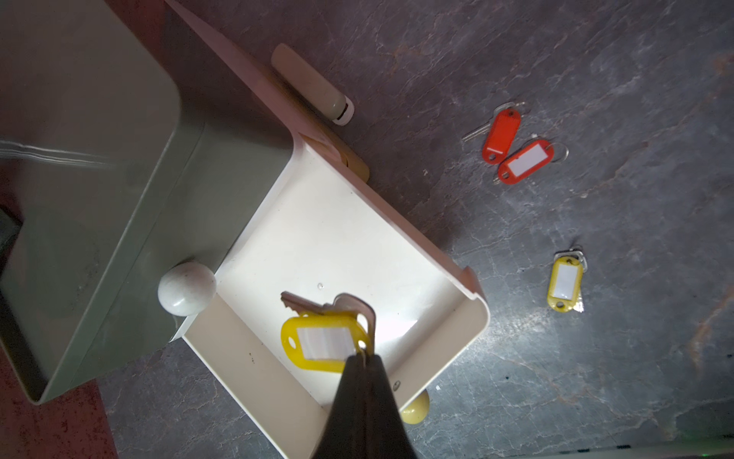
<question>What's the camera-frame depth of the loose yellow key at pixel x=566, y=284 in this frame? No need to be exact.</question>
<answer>9 in.</answer>
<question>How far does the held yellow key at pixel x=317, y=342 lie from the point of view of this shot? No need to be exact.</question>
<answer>Approximately 4 in.</answer>
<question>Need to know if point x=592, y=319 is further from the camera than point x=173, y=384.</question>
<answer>no</answer>
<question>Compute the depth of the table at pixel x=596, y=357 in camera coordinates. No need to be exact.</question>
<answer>About 9 in.</answer>
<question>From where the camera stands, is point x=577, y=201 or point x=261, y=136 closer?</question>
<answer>Point x=261, y=136, it seems.</answer>
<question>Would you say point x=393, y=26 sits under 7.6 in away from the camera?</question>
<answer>no</answer>
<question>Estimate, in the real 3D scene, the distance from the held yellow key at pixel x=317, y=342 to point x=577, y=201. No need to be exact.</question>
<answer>They're about 10 in apart.</answer>
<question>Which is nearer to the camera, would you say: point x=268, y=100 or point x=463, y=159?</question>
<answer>I'd say point x=268, y=100.</answer>
